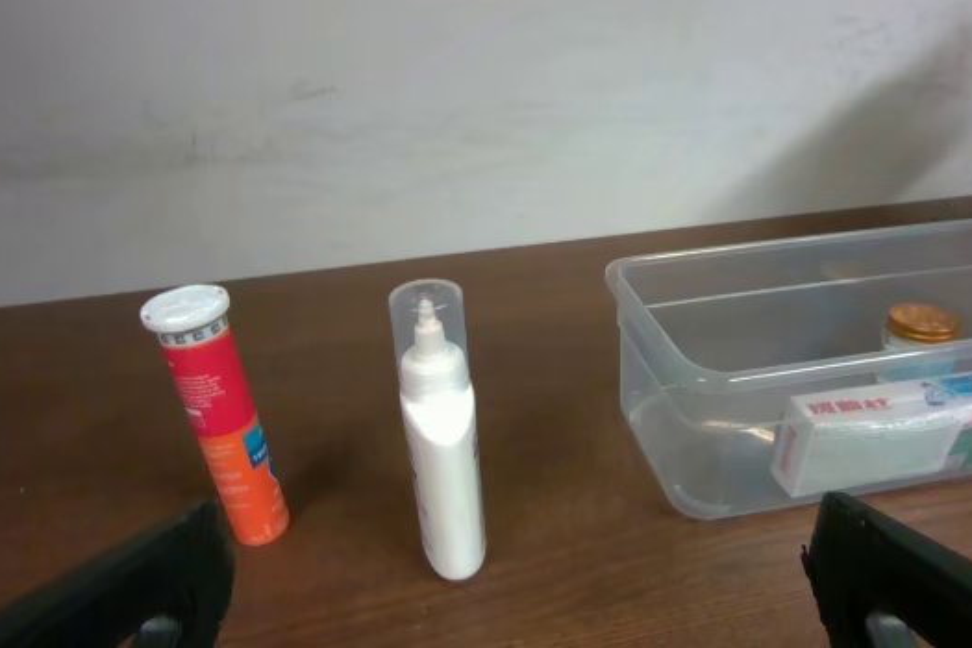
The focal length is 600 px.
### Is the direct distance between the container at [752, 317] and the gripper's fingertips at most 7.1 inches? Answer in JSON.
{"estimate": false}

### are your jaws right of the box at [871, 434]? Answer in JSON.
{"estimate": false}

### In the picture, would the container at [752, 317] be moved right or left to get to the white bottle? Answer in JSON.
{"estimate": "left"}

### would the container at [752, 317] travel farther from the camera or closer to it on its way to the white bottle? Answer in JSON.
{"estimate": "closer"}

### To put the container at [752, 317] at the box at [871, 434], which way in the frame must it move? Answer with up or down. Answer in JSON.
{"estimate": "down"}

